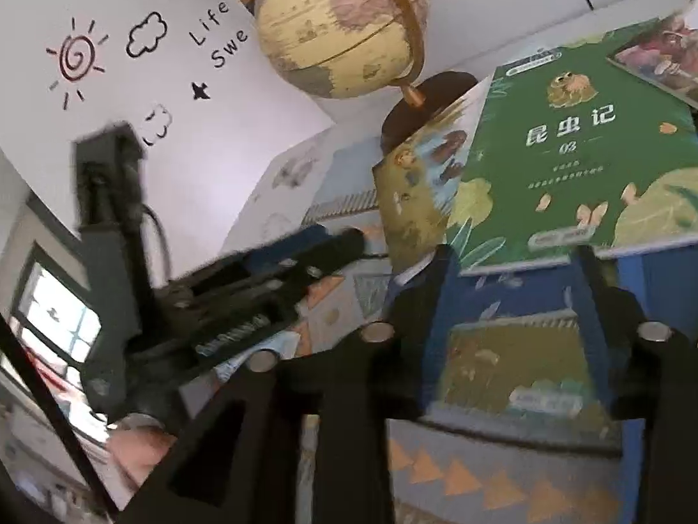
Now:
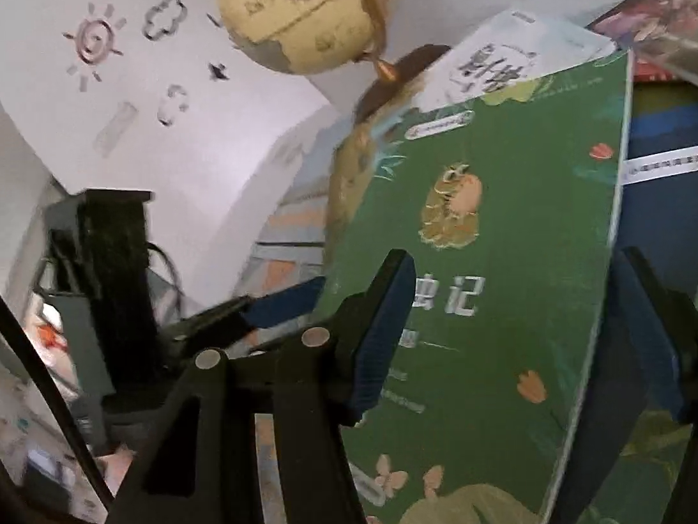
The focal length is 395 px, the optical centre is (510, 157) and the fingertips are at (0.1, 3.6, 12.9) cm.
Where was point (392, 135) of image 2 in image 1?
[441, 154]
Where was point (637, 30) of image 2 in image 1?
[654, 65]
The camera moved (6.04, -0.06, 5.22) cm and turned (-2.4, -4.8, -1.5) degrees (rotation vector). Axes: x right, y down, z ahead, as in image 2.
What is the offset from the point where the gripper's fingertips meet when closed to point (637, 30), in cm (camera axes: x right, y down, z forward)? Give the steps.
Same point in image 1: (654, 65)
Lens distortion: too large to triangulate
Depth ≈ 20.3 cm
Right of the camera ≈ 7.0 cm
Down from the camera ≈ -7.0 cm
Offset = (right, down, depth) - fingertips = (7.0, -7.0, 20.3) - (0.1, 3.6, 12.9) = (6.9, -10.6, 7.4) cm
Between the fingers? no
